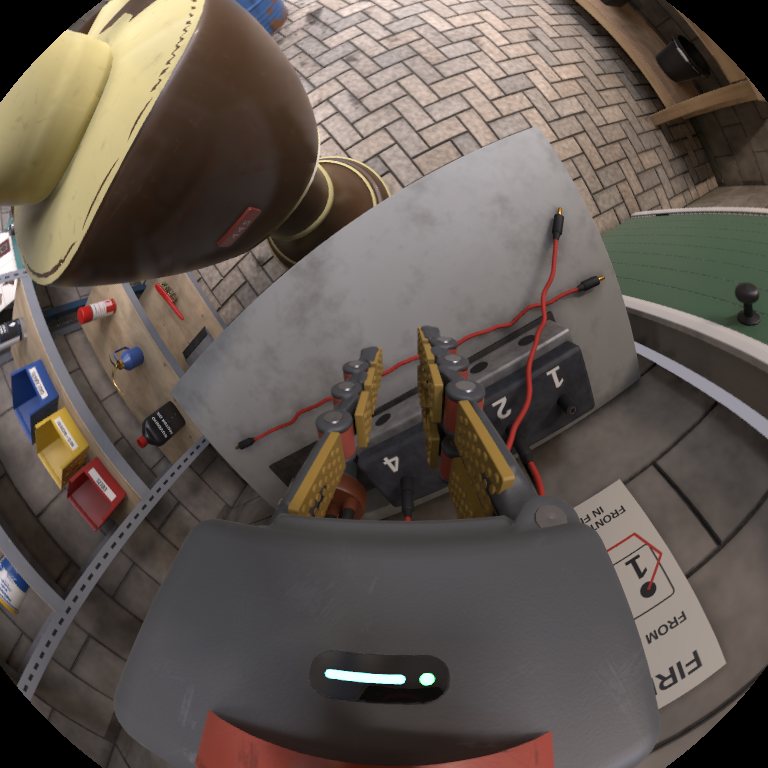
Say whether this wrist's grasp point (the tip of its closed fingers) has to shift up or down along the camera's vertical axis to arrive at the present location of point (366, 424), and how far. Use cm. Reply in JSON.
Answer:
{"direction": "down", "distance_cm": 2.4}

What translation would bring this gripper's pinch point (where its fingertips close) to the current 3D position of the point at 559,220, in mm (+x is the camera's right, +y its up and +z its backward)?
(256, 240, -159)

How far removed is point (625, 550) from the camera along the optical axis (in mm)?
236

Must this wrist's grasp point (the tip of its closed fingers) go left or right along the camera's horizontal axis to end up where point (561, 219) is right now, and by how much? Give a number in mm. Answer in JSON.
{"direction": "right", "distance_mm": 260}

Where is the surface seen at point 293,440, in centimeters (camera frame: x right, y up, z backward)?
(-17.7, -11.0, -53.5)

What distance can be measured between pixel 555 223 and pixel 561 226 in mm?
10

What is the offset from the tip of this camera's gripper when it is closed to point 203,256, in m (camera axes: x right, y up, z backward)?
(-0.225, 0.145, -0.103)

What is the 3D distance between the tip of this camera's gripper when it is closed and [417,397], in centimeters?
28.7

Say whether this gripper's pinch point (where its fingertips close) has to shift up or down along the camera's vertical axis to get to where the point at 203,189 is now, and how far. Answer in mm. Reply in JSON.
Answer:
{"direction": "up", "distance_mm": 157}

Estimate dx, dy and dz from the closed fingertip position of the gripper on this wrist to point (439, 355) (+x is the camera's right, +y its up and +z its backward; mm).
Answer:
(16, 6, 38)

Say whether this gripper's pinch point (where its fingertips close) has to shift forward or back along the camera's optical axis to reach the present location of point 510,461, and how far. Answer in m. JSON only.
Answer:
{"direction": "back", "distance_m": 0.101}

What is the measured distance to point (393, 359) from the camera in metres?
0.456

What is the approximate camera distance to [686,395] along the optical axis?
12.50 inches

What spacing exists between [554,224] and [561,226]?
0.037 ft

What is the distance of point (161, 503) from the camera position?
0.904m

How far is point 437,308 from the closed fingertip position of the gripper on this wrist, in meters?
0.282

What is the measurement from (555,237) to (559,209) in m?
0.056

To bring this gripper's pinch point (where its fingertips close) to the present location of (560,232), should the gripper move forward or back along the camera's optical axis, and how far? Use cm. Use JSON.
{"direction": "forward", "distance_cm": 16.2}

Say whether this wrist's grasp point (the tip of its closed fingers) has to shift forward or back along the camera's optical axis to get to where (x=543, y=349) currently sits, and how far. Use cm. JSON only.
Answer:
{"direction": "forward", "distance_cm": 18.6}

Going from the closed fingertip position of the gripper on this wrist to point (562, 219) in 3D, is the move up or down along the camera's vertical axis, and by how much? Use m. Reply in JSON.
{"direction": "up", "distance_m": 0.243}
